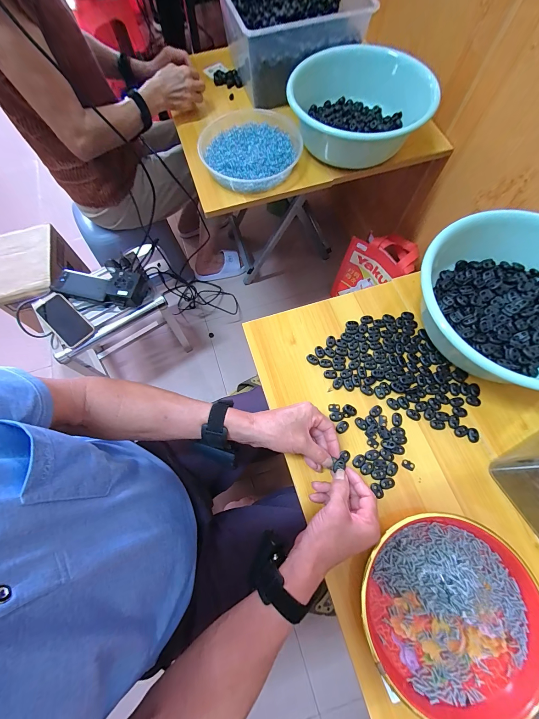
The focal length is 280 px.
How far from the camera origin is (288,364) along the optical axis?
479mm

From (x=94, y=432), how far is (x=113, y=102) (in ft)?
2.029

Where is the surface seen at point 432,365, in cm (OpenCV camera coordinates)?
(26.5, 1.4, 46.9)

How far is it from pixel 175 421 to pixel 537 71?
29.87 inches

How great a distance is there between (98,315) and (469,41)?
0.912m

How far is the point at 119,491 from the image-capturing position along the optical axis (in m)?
0.287

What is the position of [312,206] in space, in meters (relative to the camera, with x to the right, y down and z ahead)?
(0.151, -0.545, 1.063)

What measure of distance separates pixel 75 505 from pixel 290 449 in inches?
9.48

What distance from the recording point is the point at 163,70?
1.876 feet

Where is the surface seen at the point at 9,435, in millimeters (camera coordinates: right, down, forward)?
(-215, 64, 213)

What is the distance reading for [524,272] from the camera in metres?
0.495

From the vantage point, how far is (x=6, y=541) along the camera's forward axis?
16.5 centimetres

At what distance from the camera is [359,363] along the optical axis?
18.67 inches

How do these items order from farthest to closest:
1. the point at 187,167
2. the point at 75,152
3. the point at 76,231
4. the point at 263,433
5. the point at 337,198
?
the point at 76,231 > the point at 337,198 > the point at 187,167 > the point at 75,152 > the point at 263,433

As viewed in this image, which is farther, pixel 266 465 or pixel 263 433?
pixel 266 465

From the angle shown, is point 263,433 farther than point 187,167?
No

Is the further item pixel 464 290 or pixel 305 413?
pixel 464 290

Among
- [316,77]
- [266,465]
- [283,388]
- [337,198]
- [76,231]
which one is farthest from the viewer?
[76,231]

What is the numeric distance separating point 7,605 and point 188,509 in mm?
258

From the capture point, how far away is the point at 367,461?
0.415 metres

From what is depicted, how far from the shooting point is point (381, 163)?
0.635 meters

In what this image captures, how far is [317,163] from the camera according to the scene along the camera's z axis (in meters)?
0.644

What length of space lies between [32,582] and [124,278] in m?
0.636
